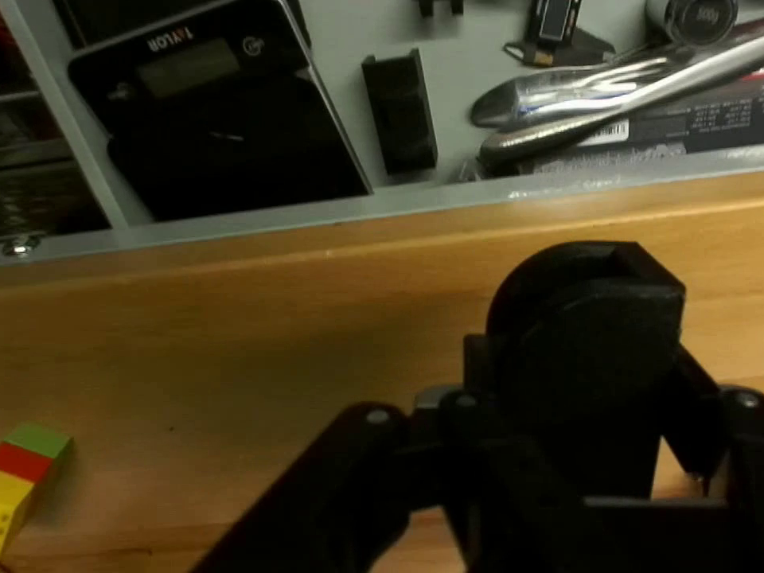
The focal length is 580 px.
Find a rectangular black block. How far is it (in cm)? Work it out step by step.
Position in the image: (403, 111)
Edge pixels: (374, 121), (430, 110)
Apparent size = sqrt((430 - 374)^2 + (121 - 110)^2) = 57 px
Real size: about 3.9 cm
Depth = focal length * real size / apparent size = 580 * 3.9 / 57 = 39.7 cm
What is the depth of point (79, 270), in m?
0.33
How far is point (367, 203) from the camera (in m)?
0.35
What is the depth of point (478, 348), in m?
0.15
